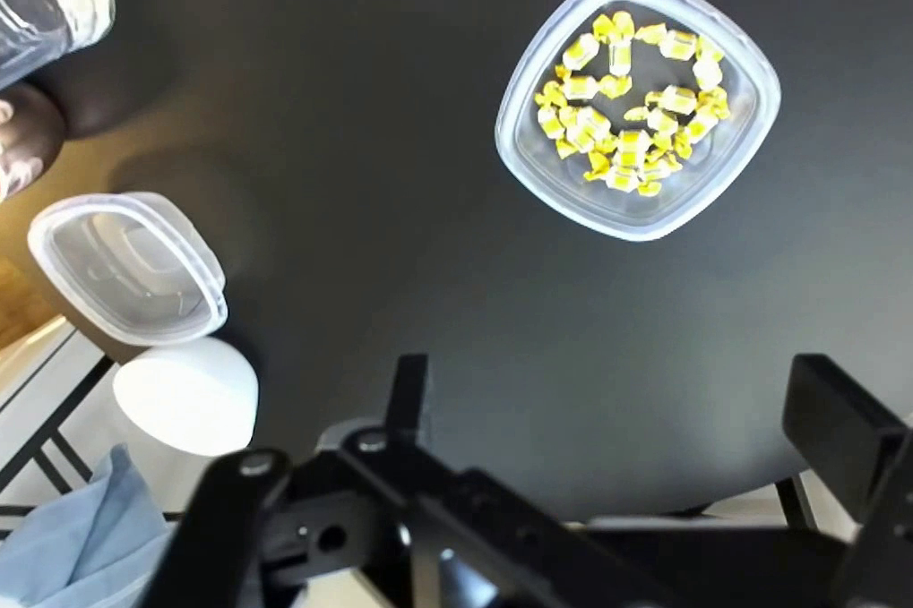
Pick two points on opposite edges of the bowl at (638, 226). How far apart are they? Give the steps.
Actual span: about 18.5 cm
Opposite edges: (533, 39), (735, 178)
Span in pixels = sqrt((735 - 533)^2 + (178 - 39)^2) = 245 px
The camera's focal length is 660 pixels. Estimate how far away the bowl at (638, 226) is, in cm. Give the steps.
Depth = focal length * actual span / span in pixels = 660 * 18.5 / 245 = 49.8 cm
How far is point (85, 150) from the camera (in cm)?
62.8
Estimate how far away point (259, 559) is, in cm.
9.0
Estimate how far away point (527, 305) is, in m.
0.649
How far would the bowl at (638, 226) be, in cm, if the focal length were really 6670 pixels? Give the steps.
Depth = focal length * actual span / span in pixels = 6670 * 18.5 / 245 = 503.7 cm
